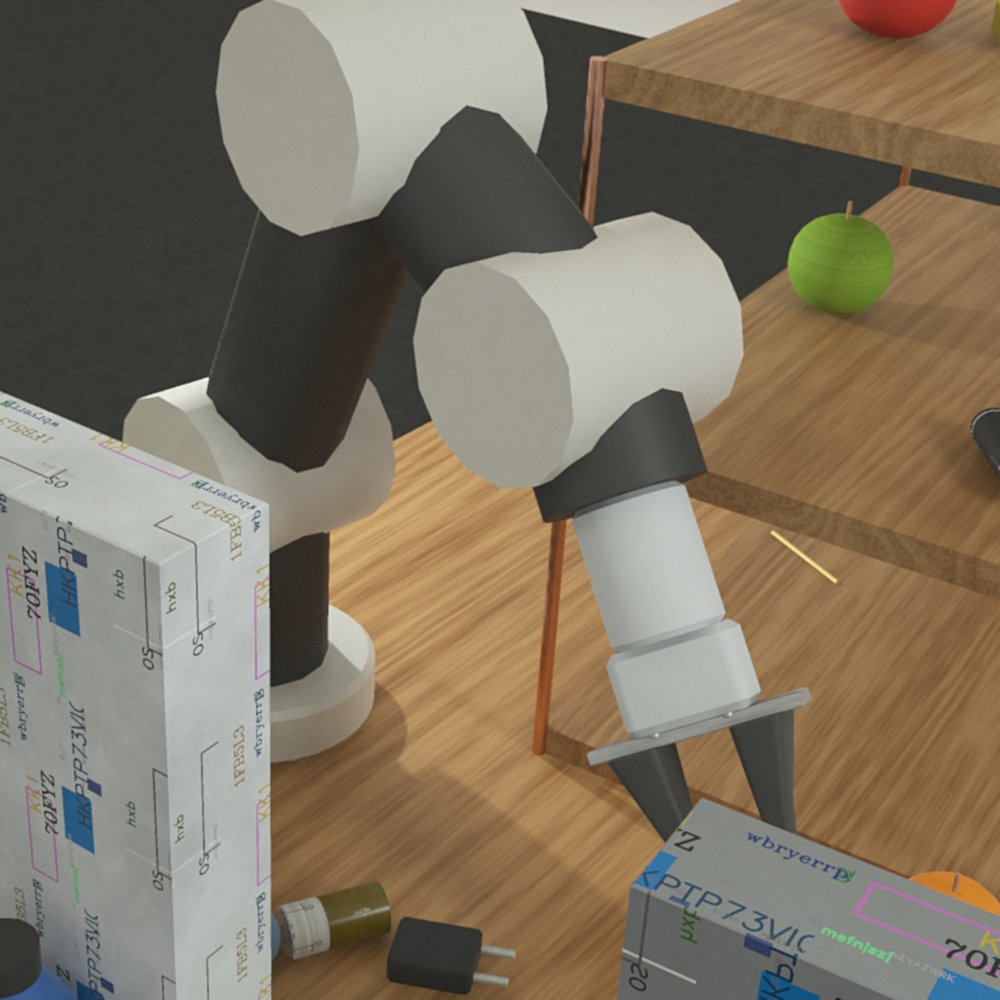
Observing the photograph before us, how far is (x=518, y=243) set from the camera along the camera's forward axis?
75.3 cm

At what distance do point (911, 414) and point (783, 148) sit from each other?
13.283 ft

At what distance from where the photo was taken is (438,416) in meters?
0.791

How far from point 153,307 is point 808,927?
126.07 inches

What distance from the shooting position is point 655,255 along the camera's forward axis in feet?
2.527

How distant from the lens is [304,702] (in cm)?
97.2

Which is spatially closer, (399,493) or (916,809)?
(916,809)

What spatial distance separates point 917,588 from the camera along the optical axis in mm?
1151

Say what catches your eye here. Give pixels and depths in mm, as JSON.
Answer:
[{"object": "battery", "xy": [333, 920], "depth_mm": 842}]

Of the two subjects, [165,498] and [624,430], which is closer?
[165,498]

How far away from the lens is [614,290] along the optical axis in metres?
0.744

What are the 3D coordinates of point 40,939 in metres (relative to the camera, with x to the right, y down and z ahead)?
(-0.185, 0.177, 0.713)

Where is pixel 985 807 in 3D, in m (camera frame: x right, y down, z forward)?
(0.261, 0.166, 0.955)

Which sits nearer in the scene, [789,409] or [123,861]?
[123,861]

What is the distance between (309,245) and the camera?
806mm

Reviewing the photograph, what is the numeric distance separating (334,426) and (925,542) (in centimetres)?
29.7

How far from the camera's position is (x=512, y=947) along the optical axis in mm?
865

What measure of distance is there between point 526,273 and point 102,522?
0.221 m
